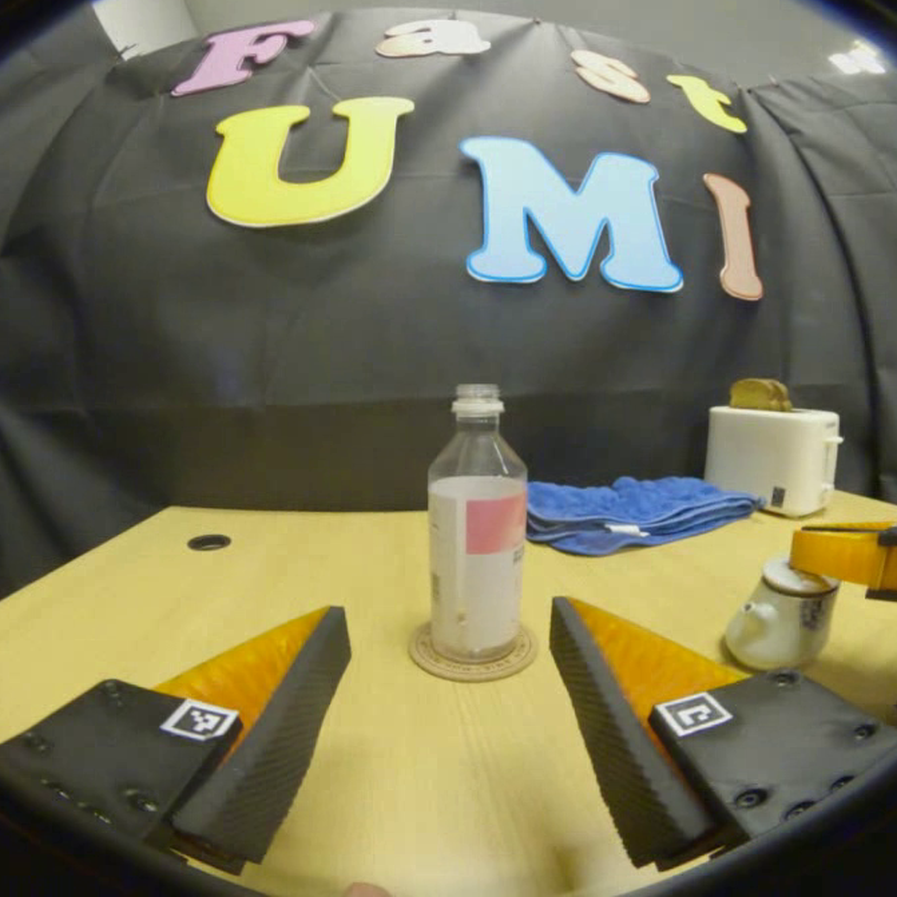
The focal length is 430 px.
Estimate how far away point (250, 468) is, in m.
0.628
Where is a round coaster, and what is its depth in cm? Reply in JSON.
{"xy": [457, 671], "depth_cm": 25.1}
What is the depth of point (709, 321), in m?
0.689
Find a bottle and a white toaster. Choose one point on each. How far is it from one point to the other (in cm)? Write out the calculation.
Bottle: pixel (475, 480), depth ≈ 24.7 cm
White toaster: pixel (773, 451), depth ≈ 52.6 cm
Gap in the image plane ≈ 51.3 cm
Depth gap = 52.6 - 24.7 = 27.9 cm
Distance = √(gap in the image plane² + depth gap²) = √(51.3² + 27.9²) = 58.4 cm
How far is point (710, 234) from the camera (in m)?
0.679
